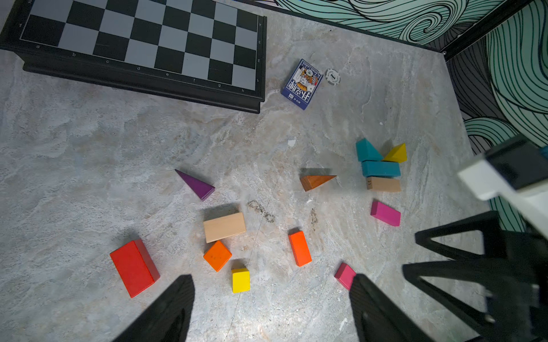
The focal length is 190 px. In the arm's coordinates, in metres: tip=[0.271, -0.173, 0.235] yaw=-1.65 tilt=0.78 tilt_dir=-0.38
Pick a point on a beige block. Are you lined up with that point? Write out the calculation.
Beige block: pixel (223, 227)
Spot straight below the gripper: (230, 247)
Error right in the picture ≈ -0.014 m
Error up in the picture ≈ 0.028 m
Picture right, in the arm's axes = (cos(yaw), sin(yaw)) = (cos(-1.65), sin(-1.65)) = (-0.079, -0.997)
Picture up, in the arm's axes = (-sin(yaw), cos(yaw)) = (0.997, -0.079)
Move = error right × picture right + error up × picture up = -0.014 × (-0.079, -0.997) + 0.028 × (0.997, -0.079) = (0.029, 0.012) m
Goal = tip + move = (0.271, -0.173) + (0.029, 0.012) = (0.300, -0.161) m
Distance to move = √(0.029² + 0.012²) = 0.031 m
Lined up (within 0.02 m)? 0.031 ≥ 0.02, so no
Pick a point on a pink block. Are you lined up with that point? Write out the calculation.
Pink block: pixel (389, 215)
Spot straight below the gripper: (230, 247)
Error right in the picture ≈ 0.314 m
Error up in the picture ≈ 0.050 m
Picture right, in the arm's axes = (cos(yaw), sin(yaw)) = (cos(-1.65), sin(-1.65)) = (-0.079, -0.997)
Picture up, in the arm's axes = (-sin(yaw), cos(yaw)) = (0.997, -0.079)
Move = error right × picture right + error up × picture up = 0.314 × (-0.079, -0.997) + 0.050 × (0.997, -0.079) = (0.025, -0.317) m
Goal = tip + move = (0.271, -0.173) + (0.025, -0.317) = (0.296, -0.490) m
Distance to move = √(0.025² + (-0.317)²) = 0.318 m
Lined up (within 0.02 m)? 0.318 ≥ 0.02, so no
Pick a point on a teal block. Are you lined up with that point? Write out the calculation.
Teal block: pixel (379, 169)
Spot straight below the gripper: (230, 247)
Error right in the picture ≈ 0.303 m
Error up in the picture ≈ 0.140 m
Picture right, in the arm's axes = (cos(yaw), sin(yaw)) = (cos(-1.65), sin(-1.65)) = (-0.079, -0.997)
Picture up, in the arm's axes = (-sin(yaw), cos(yaw)) = (0.997, -0.079)
Move = error right × picture right + error up × picture up = 0.303 × (-0.079, -0.997) + 0.140 × (0.997, -0.079) = (0.116, -0.313) m
Goal = tip + move = (0.271, -0.173) + (0.116, -0.313) = (0.387, -0.486) m
Distance to move = √(0.116² + (-0.313)²) = 0.334 m
Lined up (within 0.02 m)? 0.334 ≥ 0.02, so no
